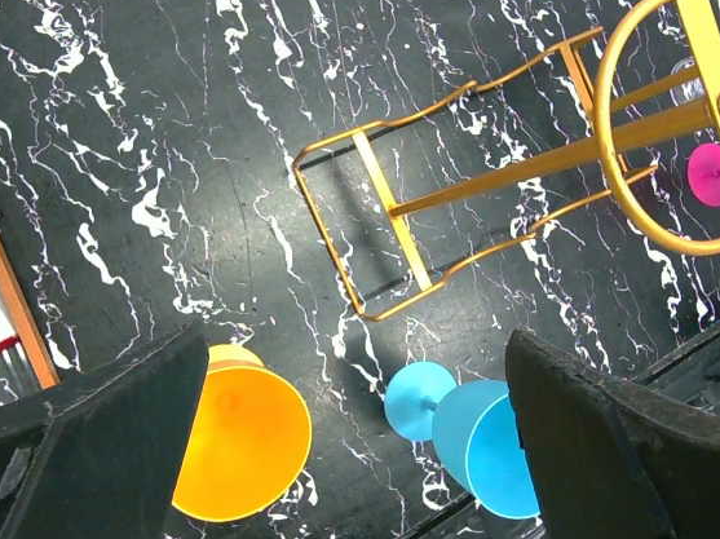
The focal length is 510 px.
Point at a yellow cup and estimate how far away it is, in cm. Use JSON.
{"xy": [248, 445], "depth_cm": 33.1}
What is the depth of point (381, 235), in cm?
47.0
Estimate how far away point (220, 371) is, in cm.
28.2
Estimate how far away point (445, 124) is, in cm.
49.3
